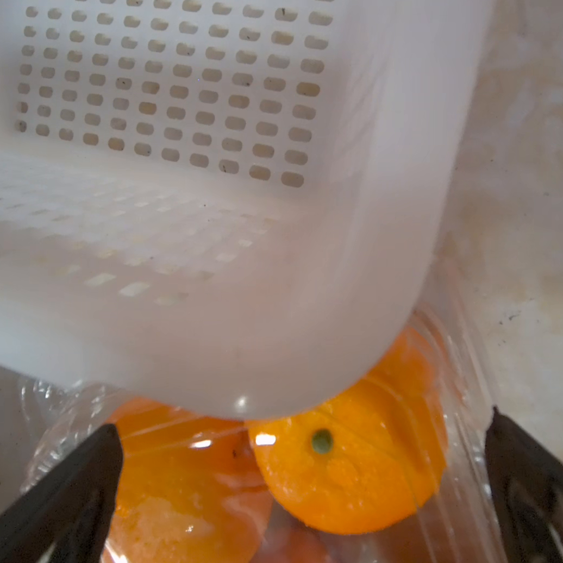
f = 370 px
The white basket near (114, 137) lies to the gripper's left.
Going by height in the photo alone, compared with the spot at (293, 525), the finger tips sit higher.
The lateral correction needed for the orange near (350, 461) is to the right.
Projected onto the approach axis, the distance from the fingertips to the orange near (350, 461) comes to 0.015 metres.
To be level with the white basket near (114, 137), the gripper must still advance 0.138 metres.
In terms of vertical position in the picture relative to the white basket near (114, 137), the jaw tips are further down.
